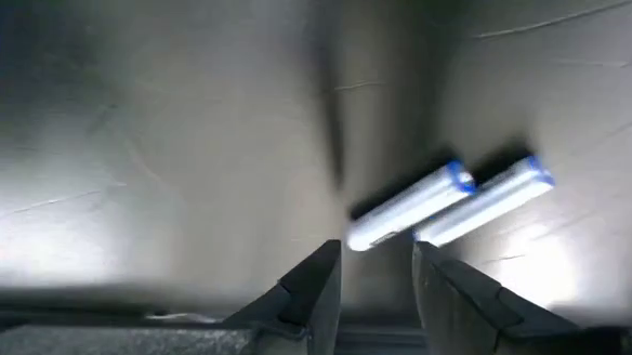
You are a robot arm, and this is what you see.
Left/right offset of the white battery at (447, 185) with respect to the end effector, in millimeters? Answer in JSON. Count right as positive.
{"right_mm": 20}

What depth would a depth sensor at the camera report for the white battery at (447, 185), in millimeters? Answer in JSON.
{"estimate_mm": 103}

